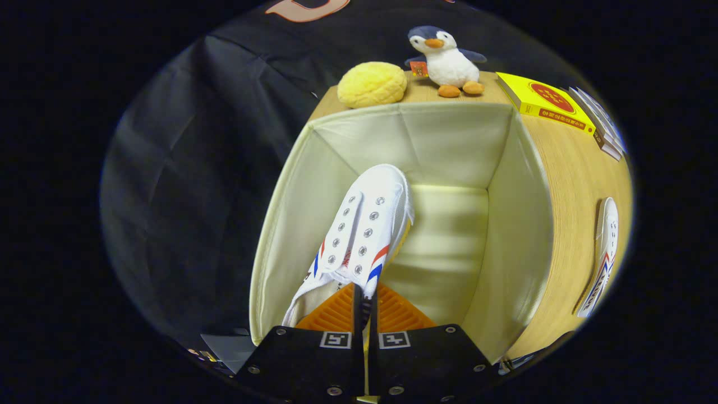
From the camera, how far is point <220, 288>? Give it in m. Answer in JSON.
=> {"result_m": 0.589}
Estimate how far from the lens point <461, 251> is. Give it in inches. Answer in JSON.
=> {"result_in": 8.4}
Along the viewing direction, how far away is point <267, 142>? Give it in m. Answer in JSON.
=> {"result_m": 0.788}
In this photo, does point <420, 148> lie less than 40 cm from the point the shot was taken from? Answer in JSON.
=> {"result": true}
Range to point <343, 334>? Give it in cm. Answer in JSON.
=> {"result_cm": 6.4}
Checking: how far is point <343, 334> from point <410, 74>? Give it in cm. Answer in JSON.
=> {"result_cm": 60.6}
